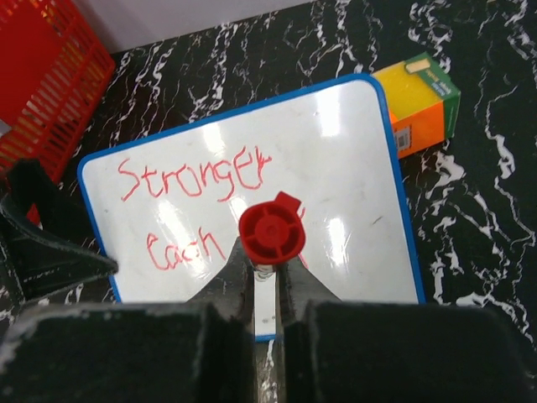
The red-capped marker at [271, 230] is approximately 0.6 inches in width.
Looking through the camera, the red-capped marker at [271, 230] is about 3.3 inches away.
The estimated depth of the whiteboard at [169, 193] from the camera is 12.0 inches.
